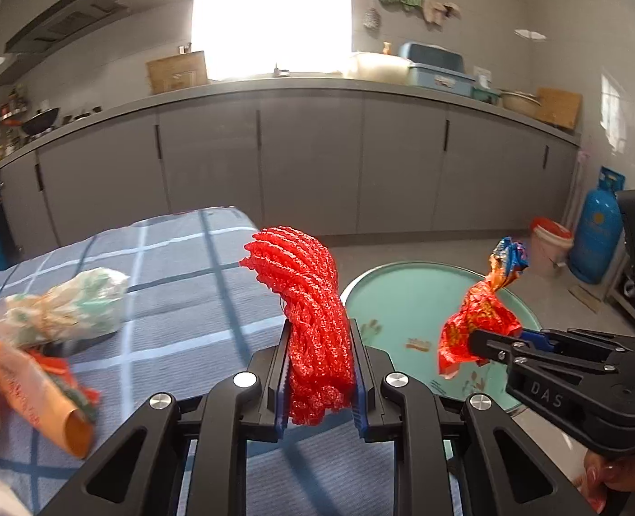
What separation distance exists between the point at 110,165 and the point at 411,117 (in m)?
1.358

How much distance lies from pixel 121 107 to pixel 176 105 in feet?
0.892

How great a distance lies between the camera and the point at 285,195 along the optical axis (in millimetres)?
1167

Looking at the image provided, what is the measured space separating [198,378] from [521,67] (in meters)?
2.626

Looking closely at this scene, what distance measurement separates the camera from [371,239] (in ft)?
4.376

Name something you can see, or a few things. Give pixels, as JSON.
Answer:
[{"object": "orange packet", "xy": [38, 391]}, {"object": "pale bag", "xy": [64, 310]}]

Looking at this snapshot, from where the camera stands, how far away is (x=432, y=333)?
0.359m

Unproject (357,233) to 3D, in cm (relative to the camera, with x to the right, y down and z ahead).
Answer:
(19.0, -11.8, 130.9)

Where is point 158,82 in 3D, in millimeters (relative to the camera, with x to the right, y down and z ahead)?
(-886, -977, 1132)

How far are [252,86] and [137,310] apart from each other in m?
0.982

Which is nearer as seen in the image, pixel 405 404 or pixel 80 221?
pixel 405 404

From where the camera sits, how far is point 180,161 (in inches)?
40.11

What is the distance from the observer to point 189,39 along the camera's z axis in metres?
1.129

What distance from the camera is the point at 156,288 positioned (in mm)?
271

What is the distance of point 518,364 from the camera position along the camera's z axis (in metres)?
0.100

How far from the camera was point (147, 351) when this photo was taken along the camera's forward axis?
7.74 inches

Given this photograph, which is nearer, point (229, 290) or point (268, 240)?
point (268, 240)

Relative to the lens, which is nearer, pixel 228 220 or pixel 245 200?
pixel 228 220
